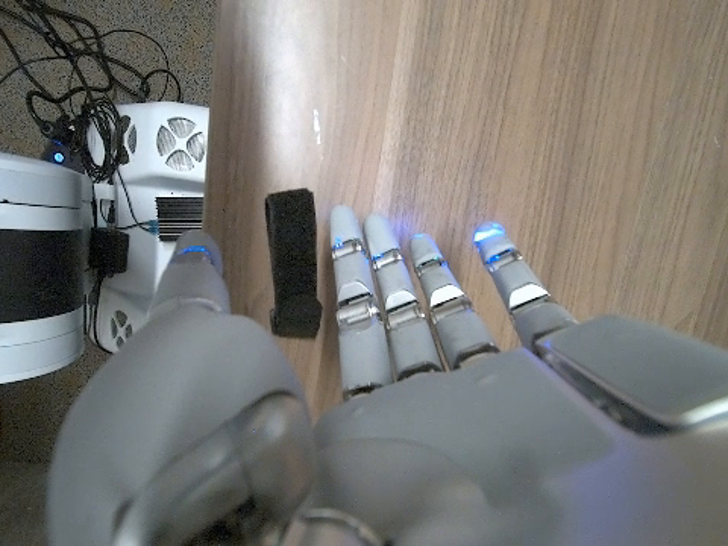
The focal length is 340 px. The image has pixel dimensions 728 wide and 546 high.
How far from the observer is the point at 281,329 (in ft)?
0.71

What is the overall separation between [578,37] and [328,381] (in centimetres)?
27.1

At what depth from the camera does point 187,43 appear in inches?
33.64

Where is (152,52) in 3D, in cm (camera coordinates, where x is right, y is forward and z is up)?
(-54.7, 83.8, 52.0)

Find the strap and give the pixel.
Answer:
(291, 261)

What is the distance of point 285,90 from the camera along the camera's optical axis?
0.20 m

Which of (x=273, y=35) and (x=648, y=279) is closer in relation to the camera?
(x=273, y=35)

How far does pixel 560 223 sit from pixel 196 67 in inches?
37.81

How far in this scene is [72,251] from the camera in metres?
0.37

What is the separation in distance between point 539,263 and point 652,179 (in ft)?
0.33

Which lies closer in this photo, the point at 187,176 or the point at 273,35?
the point at 273,35

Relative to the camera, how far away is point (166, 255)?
711mm

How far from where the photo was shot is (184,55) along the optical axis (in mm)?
856

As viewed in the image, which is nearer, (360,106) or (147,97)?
(360,106)

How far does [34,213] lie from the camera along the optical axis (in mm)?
321

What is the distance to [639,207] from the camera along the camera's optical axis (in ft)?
0.90

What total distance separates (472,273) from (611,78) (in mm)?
153

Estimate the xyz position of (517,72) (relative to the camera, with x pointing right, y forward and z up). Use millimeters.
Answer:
(99, 238, 120)
